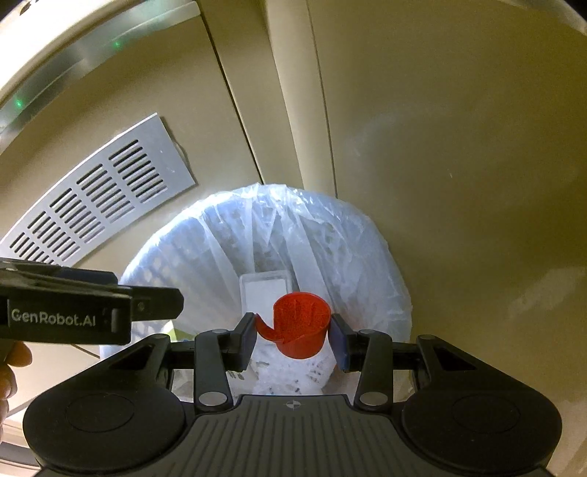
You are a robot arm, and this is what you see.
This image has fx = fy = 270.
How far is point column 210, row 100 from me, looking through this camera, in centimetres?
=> It's about 19.0 cm away.
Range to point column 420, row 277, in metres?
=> 0.165 m.
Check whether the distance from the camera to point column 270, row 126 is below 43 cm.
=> yes
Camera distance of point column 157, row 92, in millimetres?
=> Close to 163 mm.
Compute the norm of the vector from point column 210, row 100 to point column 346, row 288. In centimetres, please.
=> The distance is about 19.7 cm.
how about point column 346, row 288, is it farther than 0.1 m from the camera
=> yes
